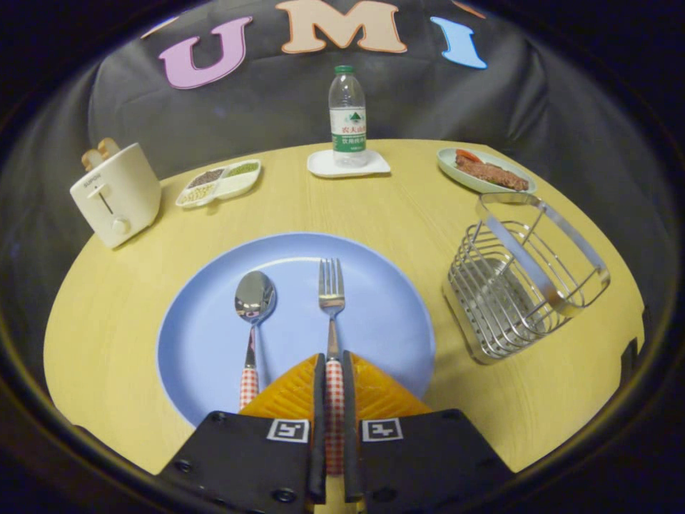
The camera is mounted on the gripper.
<question>The fork at [330, 285] closer than the blue plate at [377, 321]? Yes or no?</question>
<answer>no</answer>
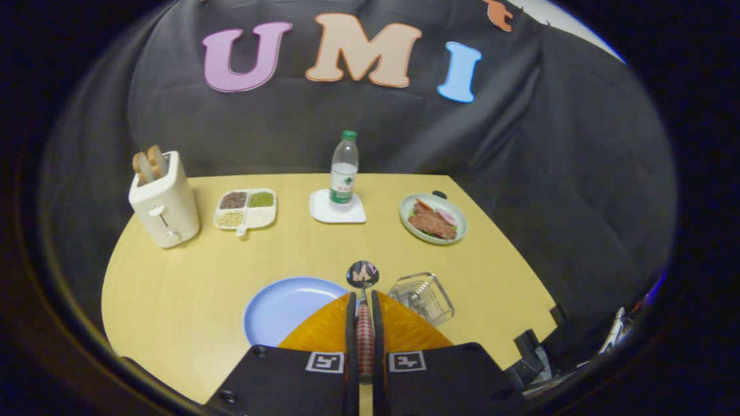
<question>The divided snack tray at [246, 209] closer than point [251, 284]? Yes or no?</question>
<answer>no</answer>
